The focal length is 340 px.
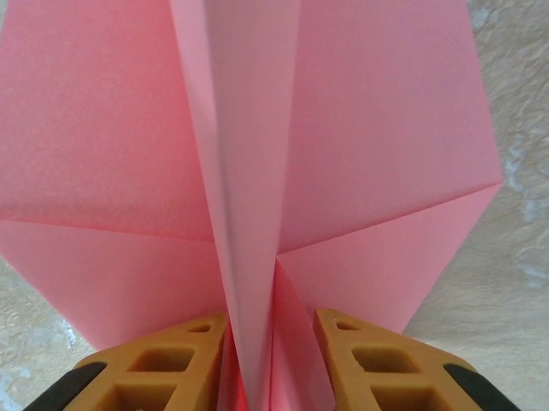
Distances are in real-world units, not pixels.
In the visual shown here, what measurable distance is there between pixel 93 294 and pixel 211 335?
3.9cm

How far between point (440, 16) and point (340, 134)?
0.034 meters

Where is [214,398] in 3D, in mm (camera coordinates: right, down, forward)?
(-12, 40, 68)

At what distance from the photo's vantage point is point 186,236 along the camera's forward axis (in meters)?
0.087

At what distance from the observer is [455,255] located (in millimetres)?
88

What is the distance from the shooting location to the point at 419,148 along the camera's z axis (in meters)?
0.084

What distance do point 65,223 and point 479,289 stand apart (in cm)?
11.2

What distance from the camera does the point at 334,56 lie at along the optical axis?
8.3 cm

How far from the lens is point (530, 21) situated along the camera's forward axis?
7.3 cm

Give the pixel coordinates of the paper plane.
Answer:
[257,128]

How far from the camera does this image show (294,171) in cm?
8.9

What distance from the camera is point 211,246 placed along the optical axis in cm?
8.7

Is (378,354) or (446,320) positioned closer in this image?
(378,354)

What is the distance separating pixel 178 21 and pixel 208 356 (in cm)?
7.3

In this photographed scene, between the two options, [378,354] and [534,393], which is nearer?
[378,354]

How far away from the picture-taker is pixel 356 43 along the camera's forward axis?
0.081 meters

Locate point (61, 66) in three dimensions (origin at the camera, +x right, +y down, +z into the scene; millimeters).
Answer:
(-53, -35, 84)
